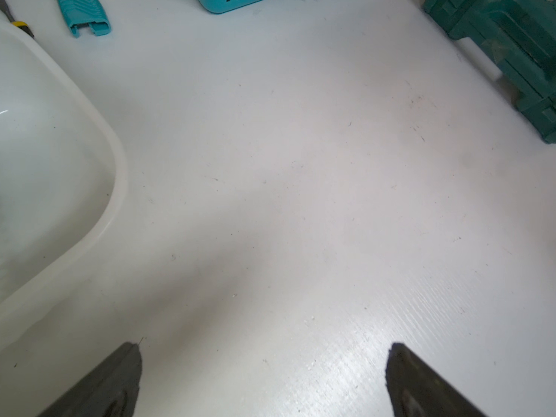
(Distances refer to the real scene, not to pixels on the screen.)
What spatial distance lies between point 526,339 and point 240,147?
30.2 cm

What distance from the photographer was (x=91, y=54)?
0.216 meters

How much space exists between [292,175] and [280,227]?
0.048m

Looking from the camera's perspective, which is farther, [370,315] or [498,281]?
[498,281]

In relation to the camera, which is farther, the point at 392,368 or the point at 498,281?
the point at 498,281

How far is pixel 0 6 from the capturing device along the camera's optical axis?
20.8 cm

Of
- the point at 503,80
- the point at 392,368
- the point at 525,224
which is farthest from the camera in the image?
the point at 503,80

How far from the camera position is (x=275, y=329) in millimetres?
185

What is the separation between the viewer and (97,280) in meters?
0.166

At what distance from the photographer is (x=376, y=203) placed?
0.788ft

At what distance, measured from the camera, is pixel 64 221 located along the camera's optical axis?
17.1cm

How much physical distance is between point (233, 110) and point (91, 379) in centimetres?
21.1

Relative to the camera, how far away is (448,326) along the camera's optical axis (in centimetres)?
22.0

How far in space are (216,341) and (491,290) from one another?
24.9 centimetres

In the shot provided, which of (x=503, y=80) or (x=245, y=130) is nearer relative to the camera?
(x=245, y=130)

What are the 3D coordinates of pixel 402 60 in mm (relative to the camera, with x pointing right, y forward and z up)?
(146, 310, 164)

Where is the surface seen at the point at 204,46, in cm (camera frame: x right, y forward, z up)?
(-7.4, 24.8, 15.1)

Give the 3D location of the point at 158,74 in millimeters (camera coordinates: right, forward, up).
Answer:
(-110, 226, 115)

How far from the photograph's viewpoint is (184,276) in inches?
7.12

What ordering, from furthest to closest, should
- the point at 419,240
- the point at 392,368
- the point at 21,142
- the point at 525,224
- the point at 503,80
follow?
the point at 503,80
the point at 525,224
the point at 419,240
the point at 21,142
the point at 392,368

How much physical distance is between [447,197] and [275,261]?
0.621 feet

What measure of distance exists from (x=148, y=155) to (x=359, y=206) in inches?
7.42

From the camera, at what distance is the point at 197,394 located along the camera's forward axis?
161 mm
